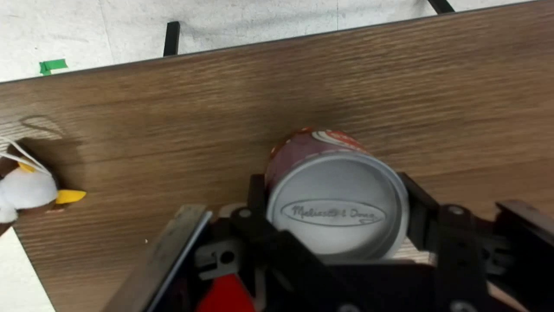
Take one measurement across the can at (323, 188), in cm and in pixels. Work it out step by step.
True span ≈ 7.3 cm
Opposite edges: (273, 153), (401, 243)
Span in pixels = √((401 - 273)² + (243 - 153)²) = 156 px
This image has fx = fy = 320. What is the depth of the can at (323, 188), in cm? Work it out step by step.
Depth = focal length · true span / span in pixels = 320 · 7.3 / 156 = 15.0 cm
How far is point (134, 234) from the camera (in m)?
0.25
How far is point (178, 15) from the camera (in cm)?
90.9
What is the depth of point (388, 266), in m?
0.09
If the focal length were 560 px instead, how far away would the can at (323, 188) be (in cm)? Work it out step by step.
Depth = focal length · true span / span in pixels = 560 · 7.3 / 156 = 26.2 cm
